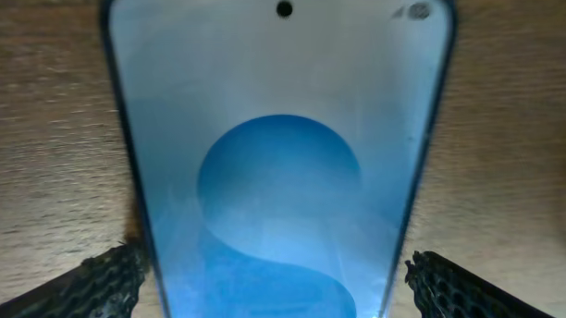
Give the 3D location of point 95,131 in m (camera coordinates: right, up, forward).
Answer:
(-0.050, 0.007, 0.079)

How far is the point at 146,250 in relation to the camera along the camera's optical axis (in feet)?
0.315

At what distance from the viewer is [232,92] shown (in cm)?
7.4

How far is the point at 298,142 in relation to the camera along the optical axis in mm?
80

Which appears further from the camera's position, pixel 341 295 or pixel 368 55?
pixel 341 295

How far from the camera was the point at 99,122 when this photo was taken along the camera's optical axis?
3.06 inches

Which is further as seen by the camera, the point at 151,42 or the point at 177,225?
the point at 177,225

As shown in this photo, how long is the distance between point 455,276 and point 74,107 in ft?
0.355

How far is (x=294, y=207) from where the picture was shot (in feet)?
0.288

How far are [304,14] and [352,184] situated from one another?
47mm

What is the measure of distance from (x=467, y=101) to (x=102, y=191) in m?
0.107

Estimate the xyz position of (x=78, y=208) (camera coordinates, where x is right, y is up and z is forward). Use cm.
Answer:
(-6.1, -1.5, 8.8)

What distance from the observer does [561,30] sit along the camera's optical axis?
7.7cm

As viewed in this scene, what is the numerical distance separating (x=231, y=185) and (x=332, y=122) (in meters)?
0.032

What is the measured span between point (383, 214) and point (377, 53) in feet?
0.160

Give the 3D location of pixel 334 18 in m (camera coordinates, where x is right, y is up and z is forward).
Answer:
(0.012, 0.033, 0.069)

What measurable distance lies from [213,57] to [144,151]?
0.103 ft

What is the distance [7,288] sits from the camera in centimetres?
9.9

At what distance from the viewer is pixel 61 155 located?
81 millimetres

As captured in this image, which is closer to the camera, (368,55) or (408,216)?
(368,55)

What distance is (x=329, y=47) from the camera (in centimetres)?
7.2
